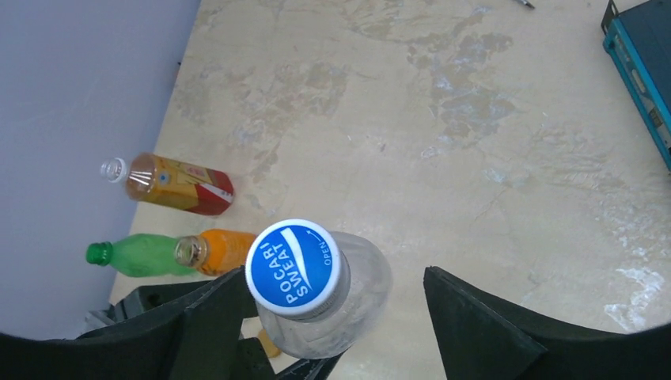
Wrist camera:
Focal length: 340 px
<question>What depth does the camera see the blue cap near <293, 267> at?</question>
<answer>4.0 inches</answer>
<question>Depth to the green bottle near <142, 255>, please.</question>
<answer>18.3 inches</answer>
<question>How far away does the point near <178, 184> sit from the point where this was shot?</question>
<answer>18.2 inches</answer>
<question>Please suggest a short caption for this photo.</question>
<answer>Gripper approaching a group of drink bottles</answer>
<question>What's the distance from my viewpoint to the spot at <636, 296>?</question>
<answer>12.1 inches</answer>
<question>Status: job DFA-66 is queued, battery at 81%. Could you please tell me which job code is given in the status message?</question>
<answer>DFA-66</answer>
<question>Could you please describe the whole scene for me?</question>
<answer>Several drink bottles stand on a worn, pale surface beside a plain light-coloured wall, including a green one, an orange one and a clear one with a blue-topped cap. Black gripper fingers reach in from the bottom of the view. Part of a dark object with a teal side is visible at the upper right.</answer>
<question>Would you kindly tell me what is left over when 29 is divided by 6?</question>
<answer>The remainder is 5, because 6 times 4 is 24.</answer>
